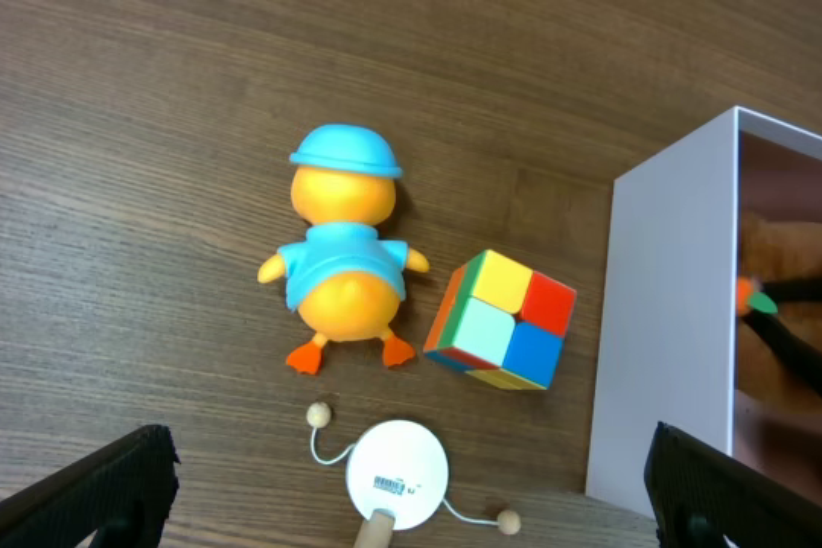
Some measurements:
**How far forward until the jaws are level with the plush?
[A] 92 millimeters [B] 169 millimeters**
[B]

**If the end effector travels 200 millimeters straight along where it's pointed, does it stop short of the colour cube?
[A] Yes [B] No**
[B]

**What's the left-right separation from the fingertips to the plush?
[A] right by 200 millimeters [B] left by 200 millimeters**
[A]

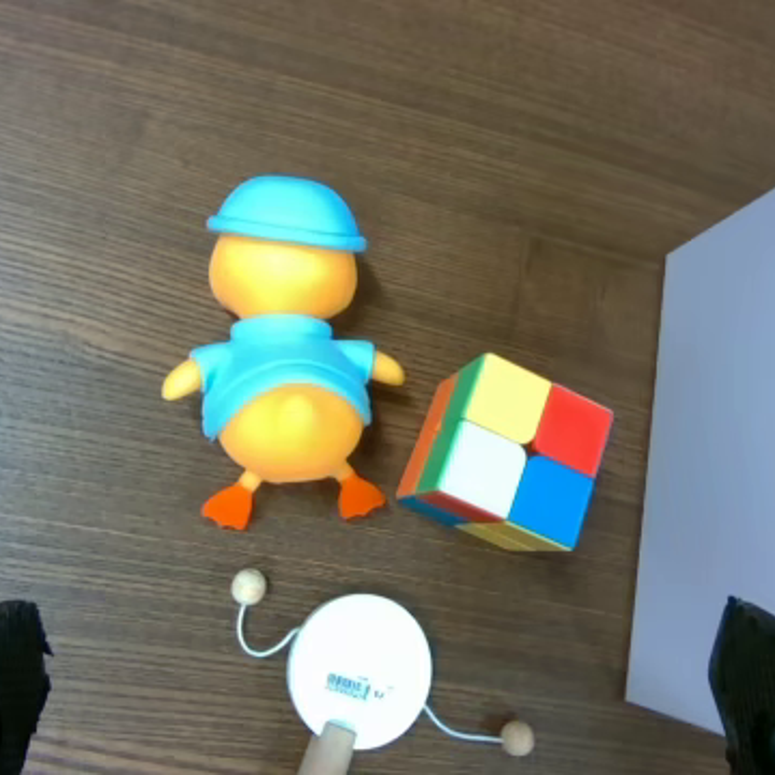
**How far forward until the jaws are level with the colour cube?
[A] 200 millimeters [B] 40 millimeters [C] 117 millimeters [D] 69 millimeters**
[C]

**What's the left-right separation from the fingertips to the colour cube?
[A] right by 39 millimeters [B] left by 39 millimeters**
[A]

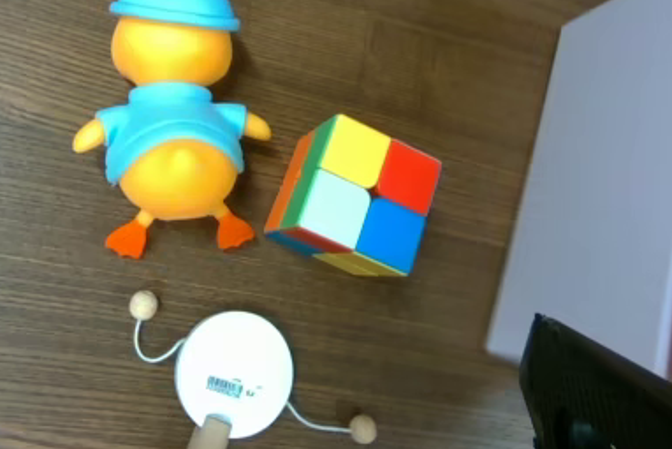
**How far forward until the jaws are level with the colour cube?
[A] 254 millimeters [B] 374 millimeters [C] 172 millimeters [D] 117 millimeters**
[D]

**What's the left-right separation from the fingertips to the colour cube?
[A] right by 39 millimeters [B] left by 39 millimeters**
[A]

